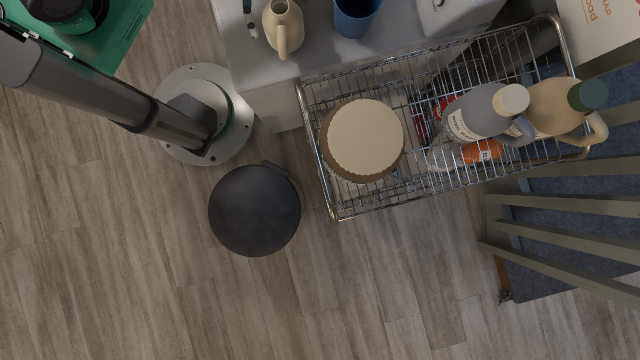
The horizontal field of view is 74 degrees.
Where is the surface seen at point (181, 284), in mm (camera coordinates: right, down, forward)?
(-652, 492, 1993)

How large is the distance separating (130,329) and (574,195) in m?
1.911

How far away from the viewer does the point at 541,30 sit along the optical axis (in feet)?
3.359

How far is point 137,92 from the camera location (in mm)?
1213

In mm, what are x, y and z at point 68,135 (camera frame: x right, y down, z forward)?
(-1188, -210, 1998)

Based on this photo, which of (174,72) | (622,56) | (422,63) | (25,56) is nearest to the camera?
(25,56)

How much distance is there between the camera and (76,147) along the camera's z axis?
1.998 meters

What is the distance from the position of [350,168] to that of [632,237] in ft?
5.621

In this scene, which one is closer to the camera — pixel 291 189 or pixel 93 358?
pixel 291 189

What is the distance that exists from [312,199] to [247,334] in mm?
705

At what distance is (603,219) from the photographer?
167.6 centimetres

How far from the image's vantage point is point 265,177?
1389 millimetres

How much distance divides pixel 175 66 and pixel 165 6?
290 millimetres

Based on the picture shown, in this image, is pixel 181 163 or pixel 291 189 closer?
pixel 291 189

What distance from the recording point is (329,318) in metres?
1.995

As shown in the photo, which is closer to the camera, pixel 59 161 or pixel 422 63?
pixel 422 63

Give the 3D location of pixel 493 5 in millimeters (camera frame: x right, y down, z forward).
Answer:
(392, -394, 955)

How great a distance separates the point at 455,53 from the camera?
1.319m

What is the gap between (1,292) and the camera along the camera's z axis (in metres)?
1.988

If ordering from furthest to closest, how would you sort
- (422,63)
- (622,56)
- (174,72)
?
(174,72) → (422,63) → (622,56)

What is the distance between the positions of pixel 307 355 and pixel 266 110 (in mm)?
1214

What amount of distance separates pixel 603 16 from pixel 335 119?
0.543 metres

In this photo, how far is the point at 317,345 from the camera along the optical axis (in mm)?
1993
